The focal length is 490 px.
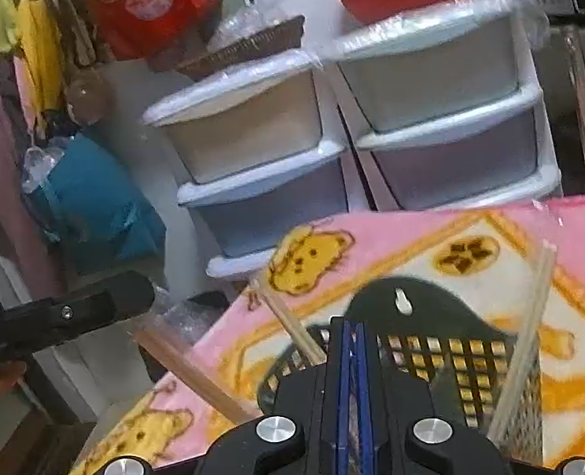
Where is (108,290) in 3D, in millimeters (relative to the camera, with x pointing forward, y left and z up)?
(199, 80, -24)

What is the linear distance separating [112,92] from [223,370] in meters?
0.865

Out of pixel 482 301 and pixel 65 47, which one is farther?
pixel 65 47

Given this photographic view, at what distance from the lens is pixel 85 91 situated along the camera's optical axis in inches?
41.75

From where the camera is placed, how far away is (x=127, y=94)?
44.80 inches

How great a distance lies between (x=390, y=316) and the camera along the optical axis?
311 mm

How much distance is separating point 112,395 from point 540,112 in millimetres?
1572

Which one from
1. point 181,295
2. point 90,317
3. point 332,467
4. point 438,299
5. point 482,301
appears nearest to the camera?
point 332,467

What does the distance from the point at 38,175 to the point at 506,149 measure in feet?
3.185

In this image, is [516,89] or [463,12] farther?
[516,89]

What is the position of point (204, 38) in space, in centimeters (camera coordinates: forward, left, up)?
(102.9, 21.1, 45.0)

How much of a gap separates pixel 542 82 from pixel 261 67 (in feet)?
2.209

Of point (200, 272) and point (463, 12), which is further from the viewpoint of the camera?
point (200, 272)

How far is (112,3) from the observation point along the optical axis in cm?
85.7

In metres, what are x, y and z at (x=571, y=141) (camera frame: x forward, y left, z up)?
(0.923, -0.611, 0.210)

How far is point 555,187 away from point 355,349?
0.815 meters

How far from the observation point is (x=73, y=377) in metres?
1.517

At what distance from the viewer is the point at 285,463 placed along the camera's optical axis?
0.075 m

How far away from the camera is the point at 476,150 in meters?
0.781

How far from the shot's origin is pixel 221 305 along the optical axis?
51.97 inches

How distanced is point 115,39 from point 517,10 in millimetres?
816

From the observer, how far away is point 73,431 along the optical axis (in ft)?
5.176

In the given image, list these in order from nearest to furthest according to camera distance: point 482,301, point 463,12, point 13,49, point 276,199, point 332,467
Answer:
point 332,467
point 482,301
point 463,12
point 276,199
point 13,49
